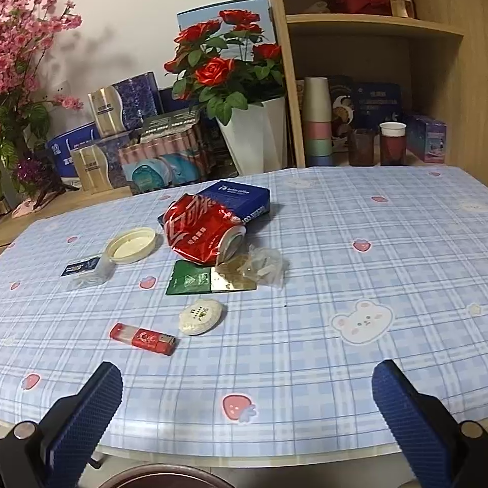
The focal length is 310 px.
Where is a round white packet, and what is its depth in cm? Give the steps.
Position in the image: (200, 316)
Edges: (179, 329), (222, 304)
Apparent span = √((222 − 179)² + (329 − 304)²) = 50 px
Real span ≈ 5.5 cm
Depth = focal length × real span ÷ apparent span = 310 × 5.5 ÷ 50 = 34.1 cm
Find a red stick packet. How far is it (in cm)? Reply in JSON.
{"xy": [143, 338], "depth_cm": 32.0}
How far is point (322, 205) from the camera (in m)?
0.520
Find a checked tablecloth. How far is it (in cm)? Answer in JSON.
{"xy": [425, 268], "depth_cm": 35.2}
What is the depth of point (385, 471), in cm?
56.9
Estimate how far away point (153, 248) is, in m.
0.491
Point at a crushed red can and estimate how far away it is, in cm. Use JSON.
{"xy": [202, 232], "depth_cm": 41.4}
